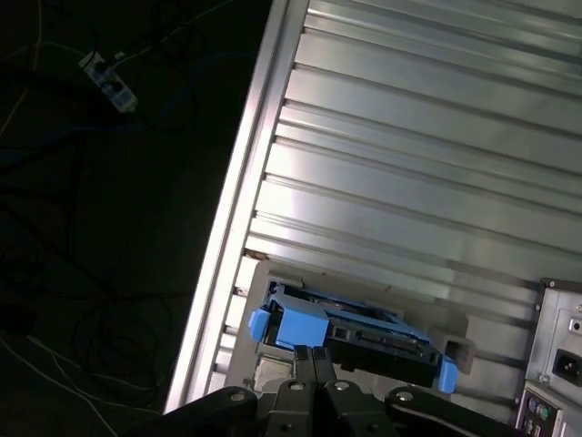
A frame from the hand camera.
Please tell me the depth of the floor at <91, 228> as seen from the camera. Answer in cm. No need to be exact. About 120 centimeters.
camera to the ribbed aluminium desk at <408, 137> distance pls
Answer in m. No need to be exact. About 0.37 meters.
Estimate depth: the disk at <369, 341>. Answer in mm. About 207 millimeters.
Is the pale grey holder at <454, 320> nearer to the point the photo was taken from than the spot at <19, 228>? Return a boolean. True
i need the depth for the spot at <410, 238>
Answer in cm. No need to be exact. About 36 centimeters.
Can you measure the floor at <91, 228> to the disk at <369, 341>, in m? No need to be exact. About 1.22 meters.
